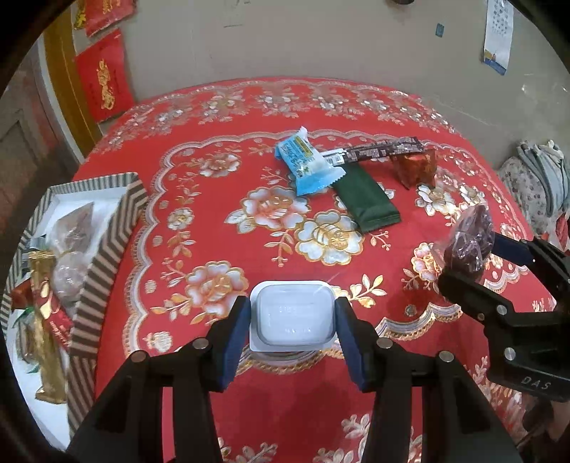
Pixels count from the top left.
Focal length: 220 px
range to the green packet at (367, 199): 8 inches
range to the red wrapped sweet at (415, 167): 9 inches
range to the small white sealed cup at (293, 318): 4 inches
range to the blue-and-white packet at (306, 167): 8 inches
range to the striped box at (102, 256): 5 inches
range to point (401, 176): 9 inches
